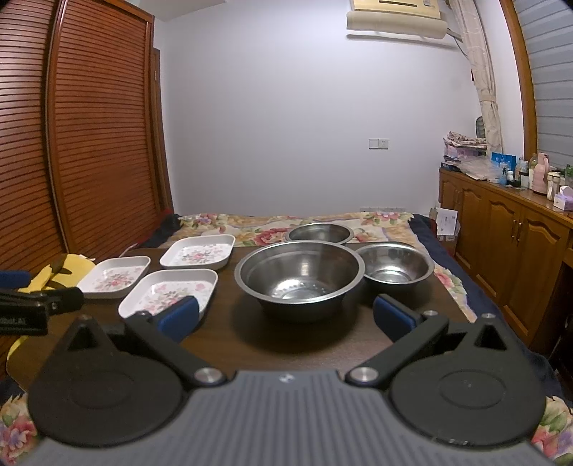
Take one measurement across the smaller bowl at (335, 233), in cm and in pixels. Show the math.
Physical size ≈ 13.0 cm
Opposite edges: (289, 230), (353, 235)
Apparent size = √((353 - 289)² + (235 - 230)²) = 64 px
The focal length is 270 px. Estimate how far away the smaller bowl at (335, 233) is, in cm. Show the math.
Distance = focal length × physical size / apparent size = 270 × 13.0 / 64 = 54.8 cm
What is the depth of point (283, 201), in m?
2.347
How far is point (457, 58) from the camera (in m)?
1.660
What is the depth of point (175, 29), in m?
1.835
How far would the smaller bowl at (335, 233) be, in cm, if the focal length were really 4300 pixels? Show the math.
Distance = focal length × physical size / apparent size = 4300 × 13.0 / 64 = 873.4 cm
